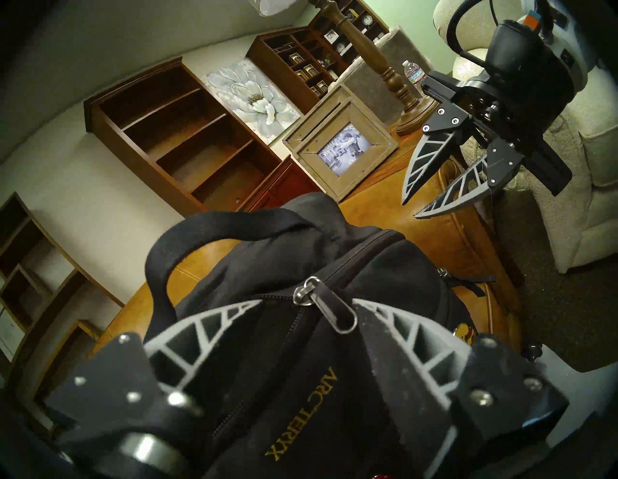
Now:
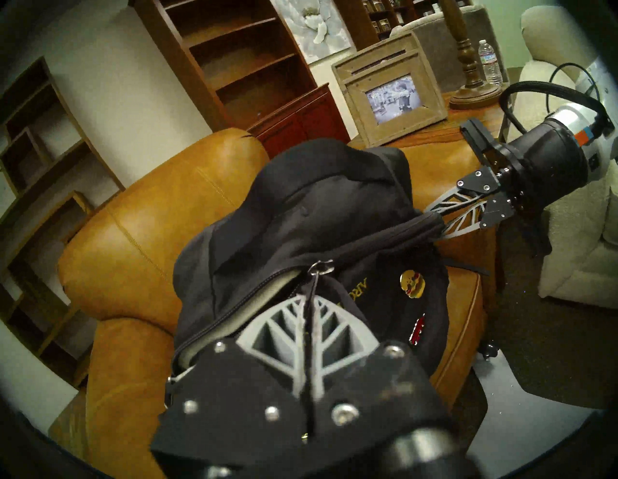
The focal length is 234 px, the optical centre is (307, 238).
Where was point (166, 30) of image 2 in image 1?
[129, 149]
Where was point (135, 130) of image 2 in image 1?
[126, 248]
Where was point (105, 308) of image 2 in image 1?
hidden
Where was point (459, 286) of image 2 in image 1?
[470, 304]
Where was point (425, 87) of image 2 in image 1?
[368, 128]
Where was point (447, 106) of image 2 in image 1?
[395, 136]
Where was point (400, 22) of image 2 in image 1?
[334, 78]
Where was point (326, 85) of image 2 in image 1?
[289, 157]
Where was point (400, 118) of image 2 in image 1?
[356, 163]
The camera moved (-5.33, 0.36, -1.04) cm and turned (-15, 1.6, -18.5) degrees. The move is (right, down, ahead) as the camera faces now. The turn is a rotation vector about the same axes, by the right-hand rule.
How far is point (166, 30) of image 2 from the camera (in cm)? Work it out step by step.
Same point in image 1: (129, 149)
Lens distortion: too large to triangulate
Depth by eye ≈ 115.1 cm
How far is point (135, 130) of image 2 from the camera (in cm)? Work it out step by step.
Same point in image 1: (126, 248)
Lens distortion: too large to triangulate
Depth by eye ≈ 137.3 cm
